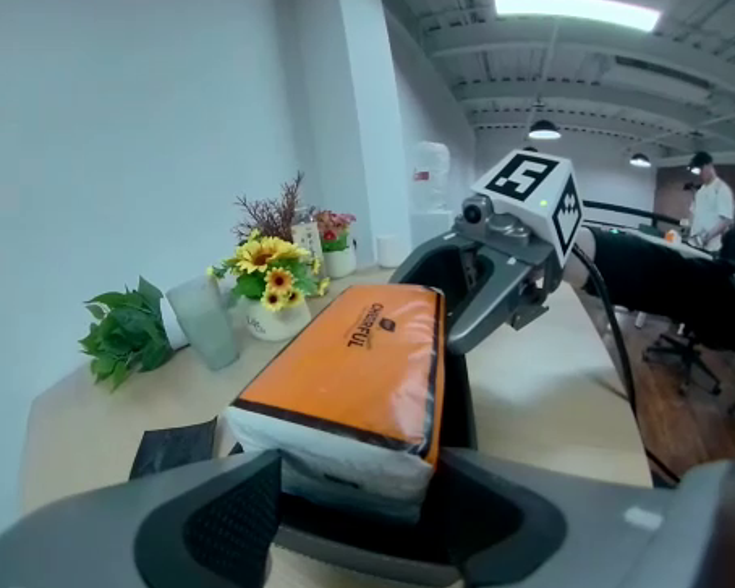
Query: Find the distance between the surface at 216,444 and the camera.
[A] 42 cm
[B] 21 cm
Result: B
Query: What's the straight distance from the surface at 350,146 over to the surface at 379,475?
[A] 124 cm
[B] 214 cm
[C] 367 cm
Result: A
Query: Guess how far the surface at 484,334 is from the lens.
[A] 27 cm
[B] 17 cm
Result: B
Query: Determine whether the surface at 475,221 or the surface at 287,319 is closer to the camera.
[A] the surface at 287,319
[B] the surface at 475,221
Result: B
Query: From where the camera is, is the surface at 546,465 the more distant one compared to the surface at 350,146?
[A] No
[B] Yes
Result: A
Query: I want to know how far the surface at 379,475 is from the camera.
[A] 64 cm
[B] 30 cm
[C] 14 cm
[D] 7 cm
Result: D
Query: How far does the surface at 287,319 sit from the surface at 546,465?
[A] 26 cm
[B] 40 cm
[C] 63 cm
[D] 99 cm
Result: B
